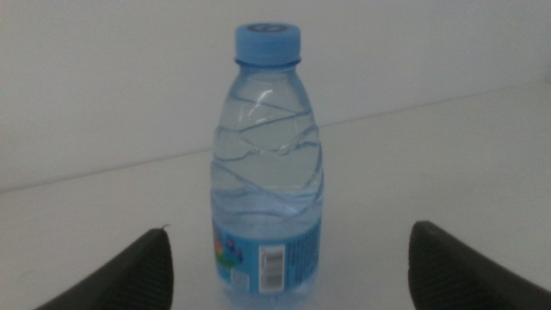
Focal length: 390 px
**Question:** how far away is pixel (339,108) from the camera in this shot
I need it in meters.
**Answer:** 0.483 m

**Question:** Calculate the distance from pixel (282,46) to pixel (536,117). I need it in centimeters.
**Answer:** 47.1 cm

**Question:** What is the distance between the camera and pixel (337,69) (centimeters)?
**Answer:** 45.2 cm

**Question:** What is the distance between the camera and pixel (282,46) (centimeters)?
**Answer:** 17.0 cm

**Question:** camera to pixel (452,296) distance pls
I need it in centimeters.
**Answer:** 9.2 cm

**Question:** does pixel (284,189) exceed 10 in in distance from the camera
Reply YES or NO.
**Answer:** NO

